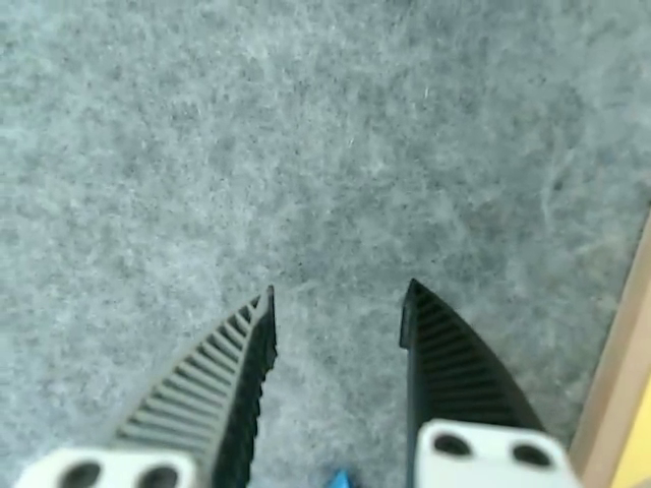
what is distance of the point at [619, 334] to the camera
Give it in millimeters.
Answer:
130 mm.
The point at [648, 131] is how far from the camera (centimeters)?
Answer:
12.6 cm.
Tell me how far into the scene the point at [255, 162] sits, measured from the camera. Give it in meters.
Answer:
0.123 m.
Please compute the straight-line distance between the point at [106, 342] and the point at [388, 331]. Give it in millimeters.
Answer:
80 mm.
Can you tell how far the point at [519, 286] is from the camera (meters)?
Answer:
0.131 m.
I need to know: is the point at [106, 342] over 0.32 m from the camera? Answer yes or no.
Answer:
No.
